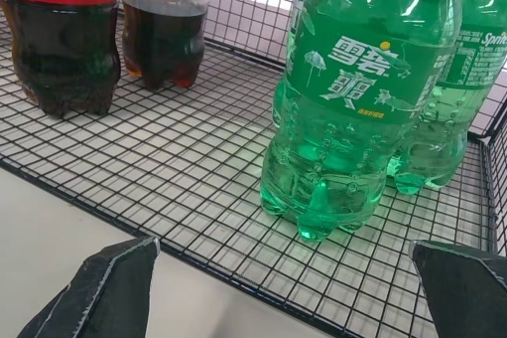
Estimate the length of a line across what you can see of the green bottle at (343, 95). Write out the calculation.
Physical size ≈ 5.8 cm
Edge pixels: (282, 81), (417, 112)
Size in pixels = √((417 − 282)² + (112 − 81)²) = 139 px
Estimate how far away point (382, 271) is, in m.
0.198
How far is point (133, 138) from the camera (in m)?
0.256
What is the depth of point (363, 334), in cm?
16.2
